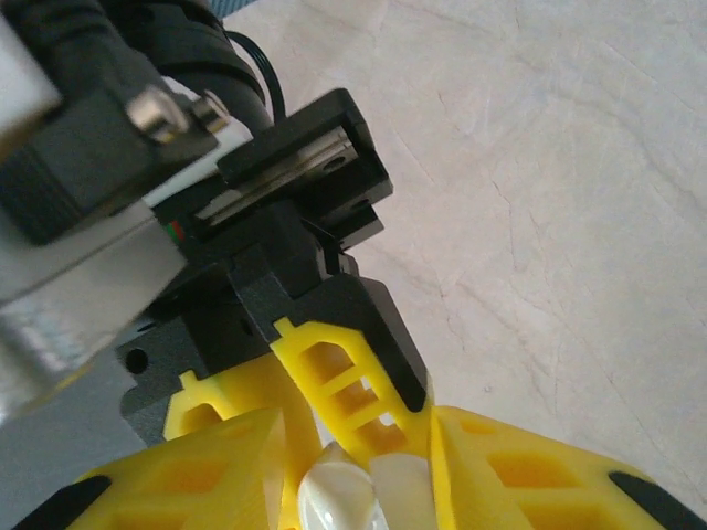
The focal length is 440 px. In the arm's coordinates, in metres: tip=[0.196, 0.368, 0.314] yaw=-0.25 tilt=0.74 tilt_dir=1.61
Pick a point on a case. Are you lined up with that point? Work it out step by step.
Case: pixel (397, 493)
Going straight down, the gripper lands at: (365, 425)
Gap right in the image: about 0.008 m
Gap up in the image: about -0.012 m
Image right, in the arm's axes = (cos(yaw), sin(yaw)) = (cos(-0.25), sin(-0.25)) = (0.969, -0.247)
Image up, in the arm's axes = (-sin(yaw), cos(yaw)) = (0.247, 0.969)
Move = gap right * image right + gap up * image up = 0.008 * (0.969, -0.247) + (-0.012) * (0.247, 0.969) = (0.005, -0.014) m
Target = tip + move = (0.196, 0.368) + (0.005, -0.014) = (0.201, 0.354) m
Distance to move = sqrt(0.005^2 + (-0.014)^2) = 0.015 m
Lined up (within 0.02 m)? 0.015 < 0.02, so yes
